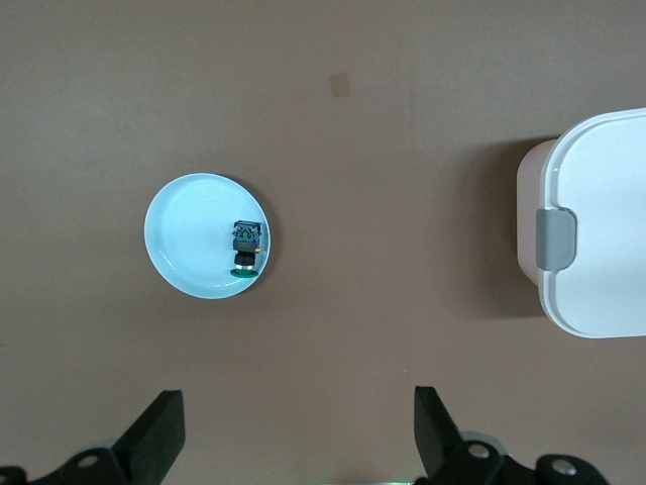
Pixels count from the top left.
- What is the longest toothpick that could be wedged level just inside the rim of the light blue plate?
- 0.17 m
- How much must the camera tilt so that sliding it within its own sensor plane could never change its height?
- 13 degrees
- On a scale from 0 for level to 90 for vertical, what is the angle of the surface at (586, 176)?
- 1 degree
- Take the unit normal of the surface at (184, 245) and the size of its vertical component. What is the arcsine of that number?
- 90 degrees
